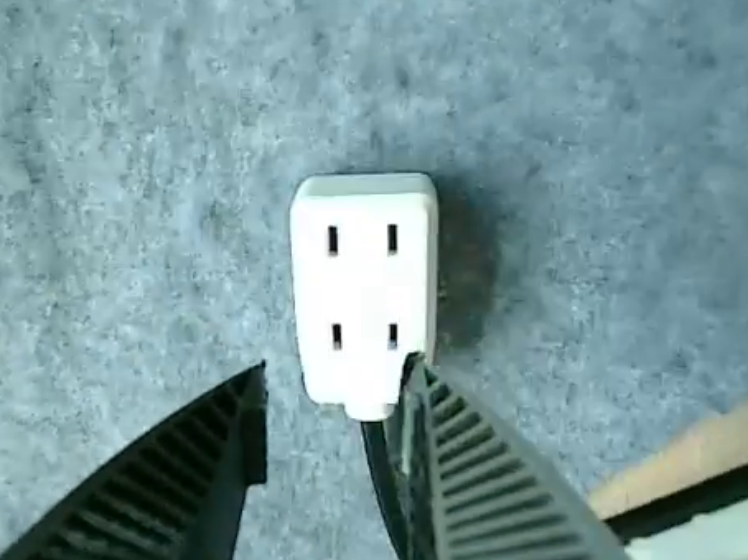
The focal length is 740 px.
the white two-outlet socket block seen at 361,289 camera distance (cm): 14.9
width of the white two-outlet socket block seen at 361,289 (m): 0.029
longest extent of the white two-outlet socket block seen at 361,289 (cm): 5.4
